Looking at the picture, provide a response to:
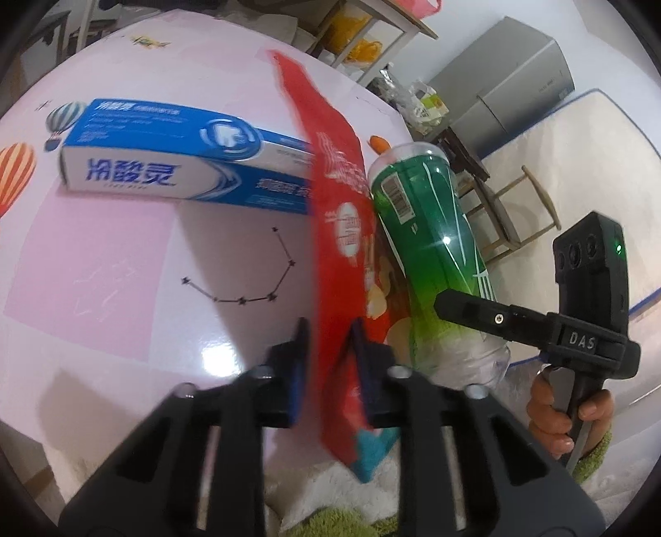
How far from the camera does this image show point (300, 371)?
0.078m

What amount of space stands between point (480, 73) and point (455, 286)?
201.2 centimetres

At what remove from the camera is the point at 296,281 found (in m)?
0.151

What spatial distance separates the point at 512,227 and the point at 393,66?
1549 millimetres

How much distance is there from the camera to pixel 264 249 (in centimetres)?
14.8

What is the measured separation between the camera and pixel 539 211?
1174 mm

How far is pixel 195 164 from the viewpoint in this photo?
0.112 meters

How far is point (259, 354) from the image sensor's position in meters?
0.118

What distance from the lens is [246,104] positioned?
206 millimetres

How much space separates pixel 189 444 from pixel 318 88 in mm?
420

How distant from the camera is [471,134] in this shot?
1504mm

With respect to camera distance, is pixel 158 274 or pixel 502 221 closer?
pixel 158 274

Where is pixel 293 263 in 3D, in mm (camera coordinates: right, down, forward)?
(-24, 0, 156)

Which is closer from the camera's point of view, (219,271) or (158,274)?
(158,274)

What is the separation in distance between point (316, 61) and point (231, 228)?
0.477m

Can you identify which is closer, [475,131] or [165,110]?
[165,110]

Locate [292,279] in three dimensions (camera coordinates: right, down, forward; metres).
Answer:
(-0.023, 0.010, 0.150)
